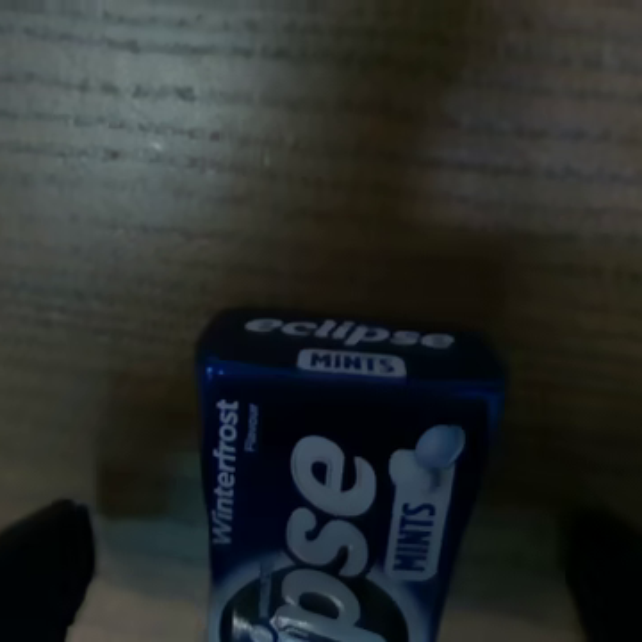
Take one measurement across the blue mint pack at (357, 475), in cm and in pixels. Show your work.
True size ≈ 3.4 cm
Edge pixels: (204, 475), (482, 475)
Size in the image = 482 - 204 = 278 px
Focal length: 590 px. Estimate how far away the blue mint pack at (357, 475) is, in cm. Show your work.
Distance = focal length * true size / size in the image = 590 * 3.4 / 278 = 7.2 cm
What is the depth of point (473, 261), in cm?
8.4
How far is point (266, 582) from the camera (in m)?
0.074
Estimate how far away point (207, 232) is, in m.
0.084
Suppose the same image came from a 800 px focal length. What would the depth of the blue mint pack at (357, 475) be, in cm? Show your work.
Distance = focal length * true size / size in the image = 800 * 3.4 / 278 = 9.8 cm
